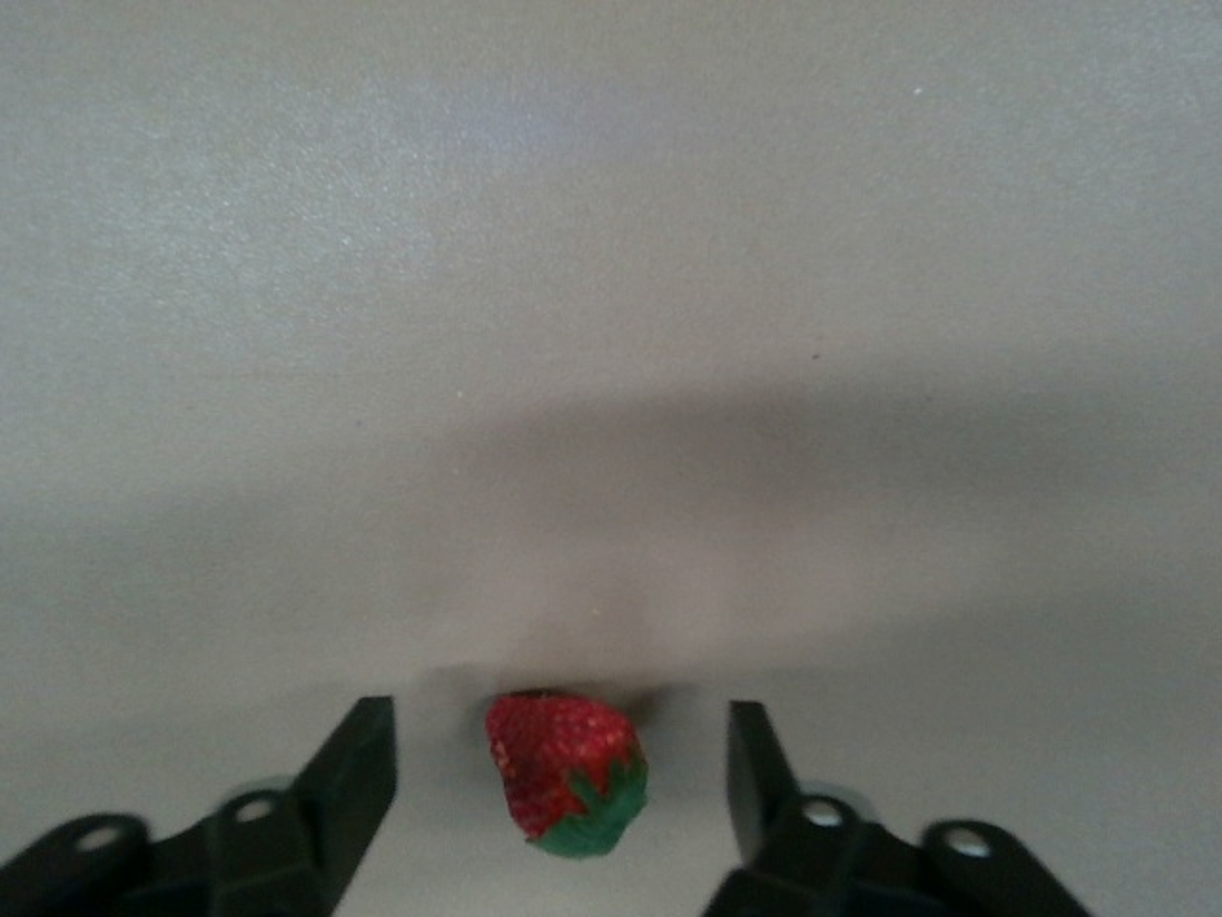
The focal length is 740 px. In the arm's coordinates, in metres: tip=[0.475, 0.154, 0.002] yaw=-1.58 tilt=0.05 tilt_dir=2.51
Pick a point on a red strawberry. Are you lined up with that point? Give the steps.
Red strawberry: at (566, 753)
Spot straight below the gripper: (567, 730)
Error right in the picture ≈ 0.000 m
Error up in the picture ≈ -0.003 m
Picture right, in the arm's axes = (cos(yaw), sin(yaw)) = (cos(-1.58), sin(-1.58)) = (-0.009, -1.000)
Picture up, in the arm's axes = (-sin(yaw), cos(yaw)) = (1.000, -0.009)
Move = error right · picture right + error up · picture up = 0.000 · (-0.009, -1.000) + (-0.003) · (1.000, -0.009) = (-0.003, 0.000) m
Target = tip + move = (0.475, 0.154) + (-0.003, 0.000) = (0.472, 0.154) m
Length of the move = √((-0.003)² + 0.000²) = 0.003 m
Lined up (within 0.02 m)? 0.003 < 0.02, so yes
